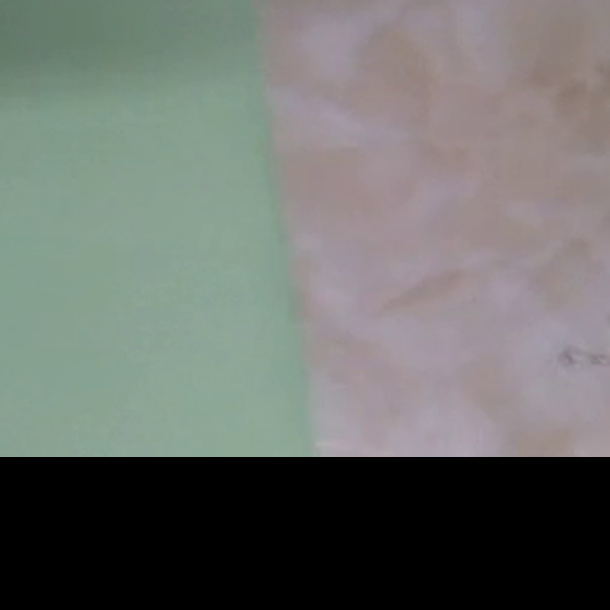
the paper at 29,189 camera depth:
0.192 m
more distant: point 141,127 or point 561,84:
point 561,84
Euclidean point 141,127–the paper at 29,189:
0.027 m
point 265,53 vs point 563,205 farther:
point 563,205
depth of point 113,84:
0.196 m
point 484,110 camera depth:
0.231 m
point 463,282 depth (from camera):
0.233 m
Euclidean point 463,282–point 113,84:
0.097 m
